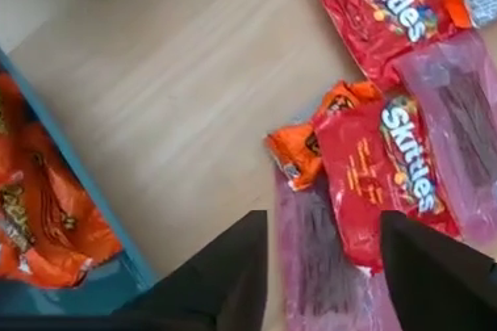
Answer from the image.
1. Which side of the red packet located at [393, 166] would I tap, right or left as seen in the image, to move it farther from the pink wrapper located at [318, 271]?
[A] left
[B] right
A
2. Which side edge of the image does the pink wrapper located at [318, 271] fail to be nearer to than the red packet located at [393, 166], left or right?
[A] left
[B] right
B
